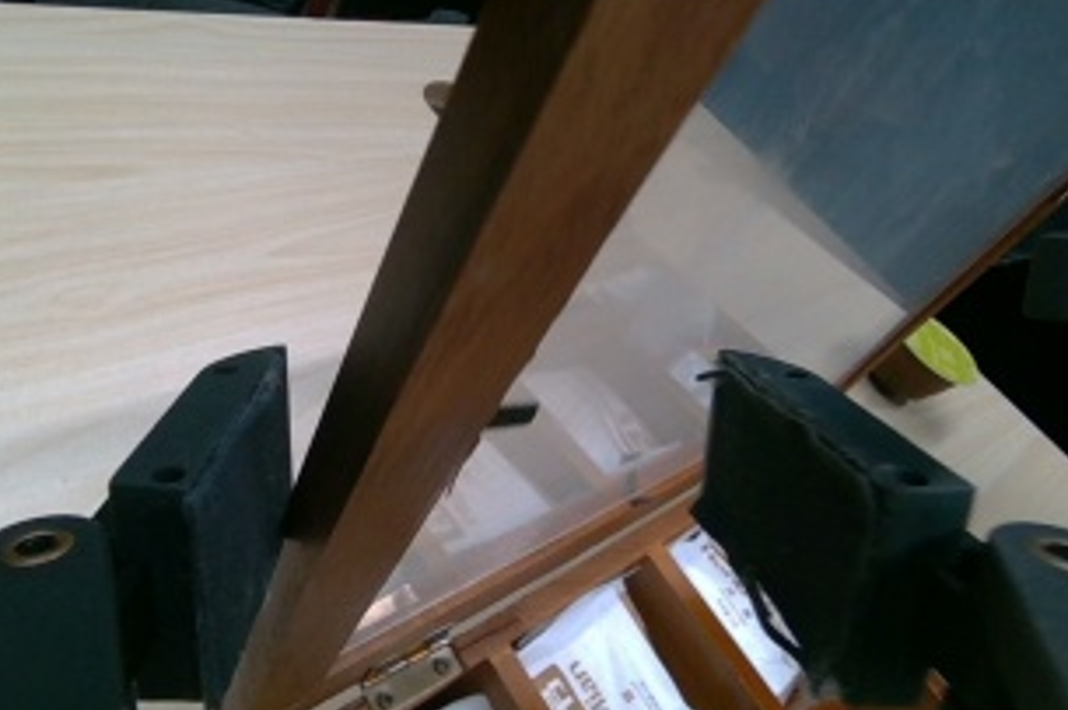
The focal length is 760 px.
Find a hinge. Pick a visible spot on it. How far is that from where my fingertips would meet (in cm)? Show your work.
Where the fingertips would meet: pixel (502, 417), depth ≈ 11.4 cm
Hinge: pixel (418, 673), depth ≈ 17.0 cm
Ahead = object depth - fingertip depth = 17.0 - 11.4 = 5.6 cm
Right of the fingertips ≈ -1.4 cm
Down from the fingertips ≈ 6.1 cm
Straight-line distance = √(ahead² + right² + down²) = √(5.6² + (-1.4)² + 6.1²) = 8.4 cm
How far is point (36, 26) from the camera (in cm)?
33.6
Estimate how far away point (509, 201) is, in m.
0.060
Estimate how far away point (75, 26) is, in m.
0.346
